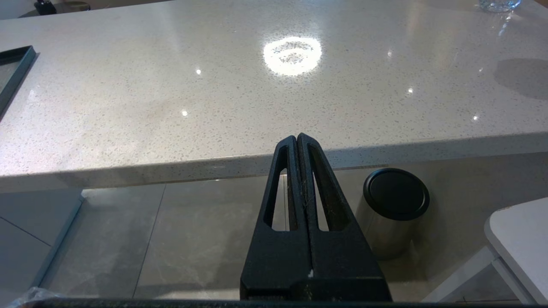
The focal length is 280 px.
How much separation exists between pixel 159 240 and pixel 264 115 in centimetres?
101.6

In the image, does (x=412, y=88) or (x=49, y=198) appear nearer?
(x=412, y=88)

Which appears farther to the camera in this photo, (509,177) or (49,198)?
(49,198)

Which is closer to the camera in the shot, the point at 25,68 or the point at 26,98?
the point at 26,98

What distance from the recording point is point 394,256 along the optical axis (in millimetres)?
1015

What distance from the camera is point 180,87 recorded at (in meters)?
0.453

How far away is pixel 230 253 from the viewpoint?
1.109 meters

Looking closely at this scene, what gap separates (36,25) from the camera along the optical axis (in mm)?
719

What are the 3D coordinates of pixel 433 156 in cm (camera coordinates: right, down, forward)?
(19.7, -0.1, 34.1)

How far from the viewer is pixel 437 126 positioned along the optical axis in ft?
1.111

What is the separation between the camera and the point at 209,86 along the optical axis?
0.446 meters

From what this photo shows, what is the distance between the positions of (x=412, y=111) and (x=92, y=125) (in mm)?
462

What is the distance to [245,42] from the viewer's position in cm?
53.5

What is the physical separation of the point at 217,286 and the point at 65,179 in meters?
0.812

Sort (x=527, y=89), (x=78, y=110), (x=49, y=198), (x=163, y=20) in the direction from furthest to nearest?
(x=49, y=198) > (x=163, y=20) > (x=78, y=110) > (x=527, y=89)

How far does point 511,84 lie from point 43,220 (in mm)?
1460

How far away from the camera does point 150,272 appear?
1.086 metres

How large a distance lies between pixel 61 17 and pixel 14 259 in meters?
0.834

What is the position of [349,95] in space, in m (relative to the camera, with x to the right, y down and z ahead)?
(0.106, -0.089, 0.395)

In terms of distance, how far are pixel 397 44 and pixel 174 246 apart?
3.586 ft

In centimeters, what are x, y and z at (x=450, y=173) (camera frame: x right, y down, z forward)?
(50.7, 4.6, 79.2)

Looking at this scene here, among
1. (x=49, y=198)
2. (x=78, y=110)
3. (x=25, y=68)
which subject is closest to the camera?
(x=78, y=110)

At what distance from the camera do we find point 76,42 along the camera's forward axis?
2.039 feet
